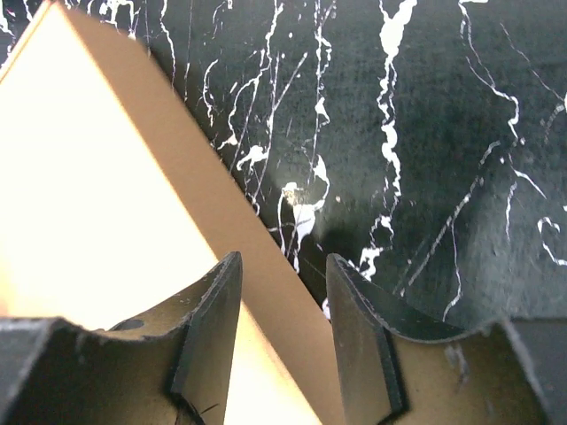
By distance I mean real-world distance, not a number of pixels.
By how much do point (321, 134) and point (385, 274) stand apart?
84 mm

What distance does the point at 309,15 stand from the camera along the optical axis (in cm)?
19.0

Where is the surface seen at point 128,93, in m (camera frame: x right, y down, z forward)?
(-0.080, -0.062, 0.173)

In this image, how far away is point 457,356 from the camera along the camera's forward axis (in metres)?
0.043

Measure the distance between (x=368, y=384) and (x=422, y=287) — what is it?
0.116 metres

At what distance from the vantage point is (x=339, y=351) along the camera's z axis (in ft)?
0.377

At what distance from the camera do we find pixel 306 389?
145mm

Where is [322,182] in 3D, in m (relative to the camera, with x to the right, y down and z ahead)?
(0.020, -0.019, 0.195)

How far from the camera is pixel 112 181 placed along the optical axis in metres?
0.166

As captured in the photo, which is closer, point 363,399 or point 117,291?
point 363,399

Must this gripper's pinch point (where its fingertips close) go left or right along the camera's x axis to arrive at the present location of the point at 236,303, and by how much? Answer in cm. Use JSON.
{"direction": "left", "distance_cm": 1.8}

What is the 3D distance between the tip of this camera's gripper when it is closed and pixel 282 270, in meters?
0.043

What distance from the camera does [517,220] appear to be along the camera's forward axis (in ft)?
0.530

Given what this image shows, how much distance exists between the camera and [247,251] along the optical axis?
0.174 m

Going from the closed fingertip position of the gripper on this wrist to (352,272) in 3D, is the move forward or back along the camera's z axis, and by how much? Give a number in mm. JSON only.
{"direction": "back", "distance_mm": 31}

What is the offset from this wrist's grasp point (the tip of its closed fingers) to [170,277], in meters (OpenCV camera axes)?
(-0.053, 0.010, 0.015)

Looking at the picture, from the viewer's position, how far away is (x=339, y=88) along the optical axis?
0.613 feet

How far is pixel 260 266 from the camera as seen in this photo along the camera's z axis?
0.176 metres

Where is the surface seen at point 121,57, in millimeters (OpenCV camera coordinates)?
(-91, -87, 189)

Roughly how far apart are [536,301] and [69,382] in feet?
0.620

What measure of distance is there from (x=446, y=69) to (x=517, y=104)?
3.6cm

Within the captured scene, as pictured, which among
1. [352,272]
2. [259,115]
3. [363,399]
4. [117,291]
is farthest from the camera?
[259,115]

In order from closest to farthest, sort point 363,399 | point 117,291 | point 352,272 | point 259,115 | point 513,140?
point 363,399
point 352,272
point 513,140
point 117,291
point 259,115

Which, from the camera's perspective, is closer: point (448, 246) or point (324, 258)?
point (448, 246)

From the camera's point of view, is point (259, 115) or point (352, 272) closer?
point (352, 272)

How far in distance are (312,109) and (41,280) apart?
18.8 cm

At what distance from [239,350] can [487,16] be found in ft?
0.623
